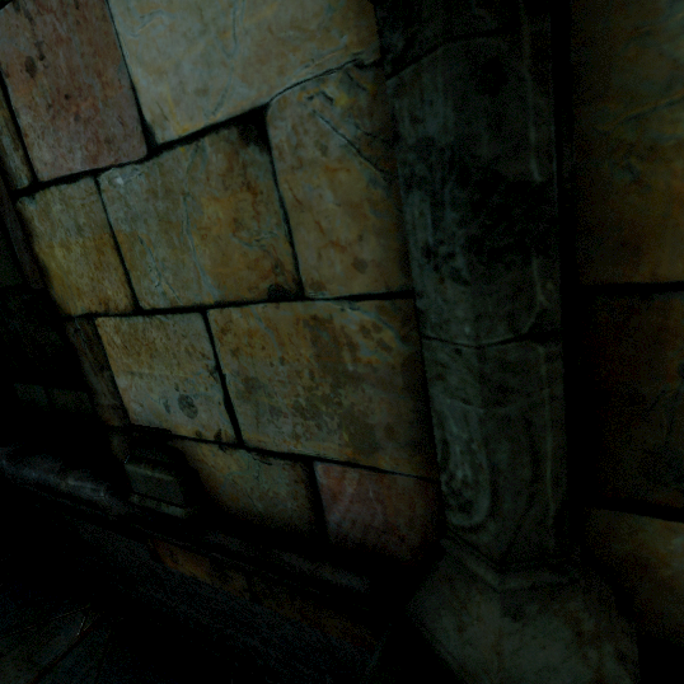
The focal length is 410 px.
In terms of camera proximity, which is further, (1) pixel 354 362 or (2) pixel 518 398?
(1) pixel 354 362

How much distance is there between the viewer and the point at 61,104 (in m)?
1.00

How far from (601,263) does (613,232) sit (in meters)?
0.04

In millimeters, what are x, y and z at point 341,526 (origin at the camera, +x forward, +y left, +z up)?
(1017, 0, -457)

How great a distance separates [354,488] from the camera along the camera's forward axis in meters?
0.95

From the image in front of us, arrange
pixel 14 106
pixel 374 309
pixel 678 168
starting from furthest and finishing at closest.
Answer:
pixel 14 106 > pixel 374 309 > pixel 678 168

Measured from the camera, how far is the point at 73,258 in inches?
47.4

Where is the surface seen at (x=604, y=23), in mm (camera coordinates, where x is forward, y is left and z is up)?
(463, -314, 380)

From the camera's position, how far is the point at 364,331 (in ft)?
2.58

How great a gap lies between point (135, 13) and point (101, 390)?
107cm

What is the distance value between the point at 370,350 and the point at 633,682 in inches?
24.9

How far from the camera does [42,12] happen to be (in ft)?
3.04

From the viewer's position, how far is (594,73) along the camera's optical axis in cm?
48

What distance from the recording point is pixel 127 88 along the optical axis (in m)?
0.88

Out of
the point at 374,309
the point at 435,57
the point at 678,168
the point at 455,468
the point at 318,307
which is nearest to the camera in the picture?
the point at 435,57

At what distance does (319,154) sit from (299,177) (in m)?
0.06

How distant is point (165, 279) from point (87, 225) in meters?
0.30

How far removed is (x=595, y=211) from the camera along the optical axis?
1.74ft

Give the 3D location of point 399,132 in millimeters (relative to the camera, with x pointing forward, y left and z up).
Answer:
(511, -74, 267)

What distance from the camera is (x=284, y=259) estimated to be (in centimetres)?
82

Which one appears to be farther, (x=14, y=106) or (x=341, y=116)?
(x=14, y=106)

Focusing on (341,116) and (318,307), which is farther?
(318,307)

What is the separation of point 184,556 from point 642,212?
1.66m
